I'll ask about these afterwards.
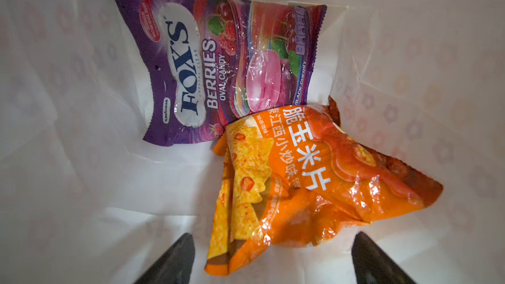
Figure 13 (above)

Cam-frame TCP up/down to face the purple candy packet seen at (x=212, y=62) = Up
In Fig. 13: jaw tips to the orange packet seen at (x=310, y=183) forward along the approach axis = 44 millimetres
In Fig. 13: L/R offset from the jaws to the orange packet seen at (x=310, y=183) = 29 millimetres to the right
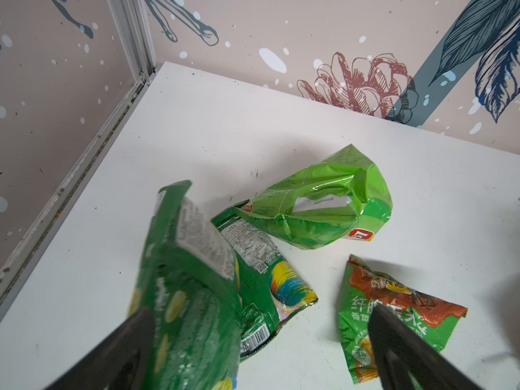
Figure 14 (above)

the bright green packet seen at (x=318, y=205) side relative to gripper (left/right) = Right
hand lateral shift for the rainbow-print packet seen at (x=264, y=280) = 7 millimetres to the right
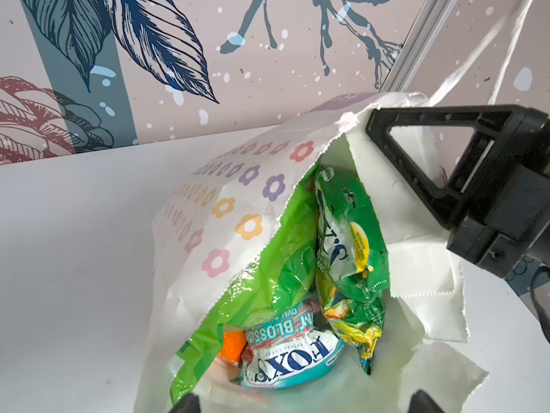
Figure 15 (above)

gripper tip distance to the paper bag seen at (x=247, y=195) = 91 millimetres
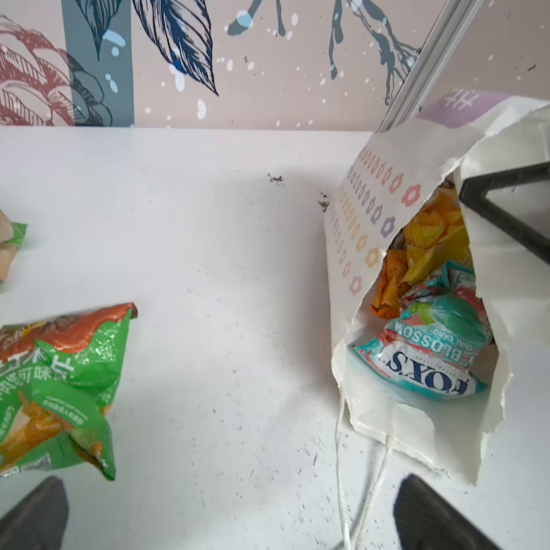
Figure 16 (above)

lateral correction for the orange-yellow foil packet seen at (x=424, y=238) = 218 millimetres to the right
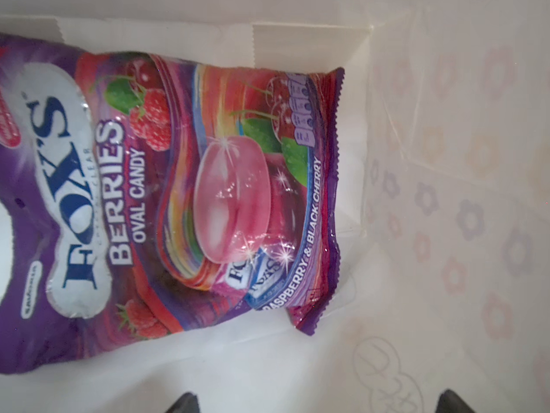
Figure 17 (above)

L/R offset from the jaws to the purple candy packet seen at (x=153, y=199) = 62 millimetres to the left
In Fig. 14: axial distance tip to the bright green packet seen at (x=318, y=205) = 134 millimetres
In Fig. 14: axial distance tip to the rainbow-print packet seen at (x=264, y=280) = 118 millimetres
